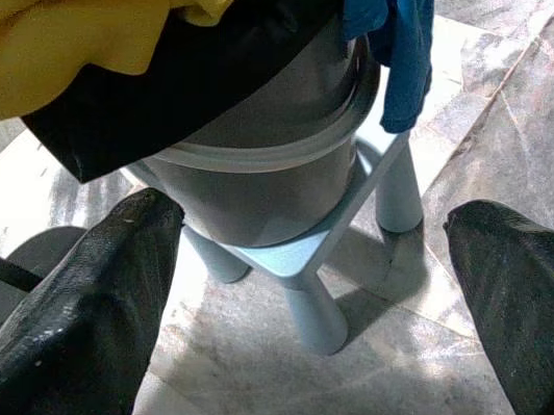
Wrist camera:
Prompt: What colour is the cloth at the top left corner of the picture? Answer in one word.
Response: Yellow

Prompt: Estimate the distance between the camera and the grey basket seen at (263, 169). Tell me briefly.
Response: It's about 29.4 cm away.

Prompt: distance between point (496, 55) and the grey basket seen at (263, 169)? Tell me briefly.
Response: I get 85.8 cm.

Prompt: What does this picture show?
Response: A round grey container with yellow, black and blue cloth draped over it stands on a small pale stool on a tiled floor, with two dark gripper fingers on either side.

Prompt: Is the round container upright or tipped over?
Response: Upright

